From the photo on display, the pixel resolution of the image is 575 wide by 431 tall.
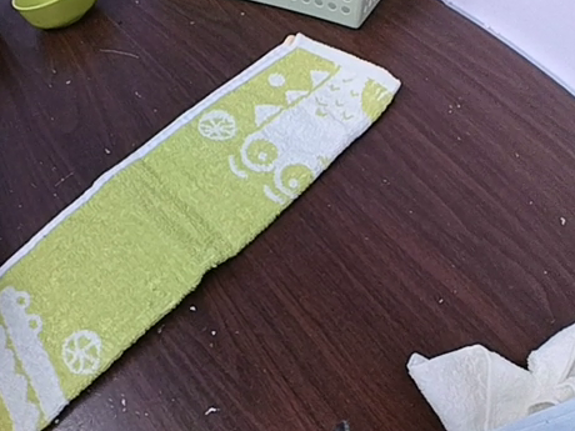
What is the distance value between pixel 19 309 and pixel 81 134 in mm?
164

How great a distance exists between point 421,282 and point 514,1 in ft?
1.186

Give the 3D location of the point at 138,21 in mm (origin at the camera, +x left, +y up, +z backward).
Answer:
(168, 224, -431)

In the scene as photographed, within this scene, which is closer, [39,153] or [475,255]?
[475,255]

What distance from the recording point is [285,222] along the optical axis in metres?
0.295

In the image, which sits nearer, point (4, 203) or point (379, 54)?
point (4, 203)

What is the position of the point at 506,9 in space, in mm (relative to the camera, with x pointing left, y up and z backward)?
(-259, 242, -413)

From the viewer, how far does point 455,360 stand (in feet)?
0.765

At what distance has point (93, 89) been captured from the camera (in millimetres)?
373

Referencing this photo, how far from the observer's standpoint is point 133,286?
26.5cm

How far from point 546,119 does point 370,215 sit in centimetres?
22.1

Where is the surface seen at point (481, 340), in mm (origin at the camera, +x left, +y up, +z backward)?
(-128, -80, -250)

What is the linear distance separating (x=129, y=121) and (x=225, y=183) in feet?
0.379

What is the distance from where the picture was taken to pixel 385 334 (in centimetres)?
25.4

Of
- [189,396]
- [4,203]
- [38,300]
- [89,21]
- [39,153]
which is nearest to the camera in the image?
[189,396]

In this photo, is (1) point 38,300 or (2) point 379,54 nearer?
(1) point 38,300

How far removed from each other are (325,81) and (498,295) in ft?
0.746

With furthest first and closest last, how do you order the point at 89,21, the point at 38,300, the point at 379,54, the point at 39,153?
the point at 89,21 > the point at 379,54 > the point at 39,153 > the point at 38,300

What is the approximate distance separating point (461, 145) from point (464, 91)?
0.232 ft

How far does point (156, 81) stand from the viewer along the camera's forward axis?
1.223ft

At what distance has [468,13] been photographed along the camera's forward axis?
1.510ft

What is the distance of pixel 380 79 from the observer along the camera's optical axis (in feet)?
1.154

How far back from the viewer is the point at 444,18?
429mm
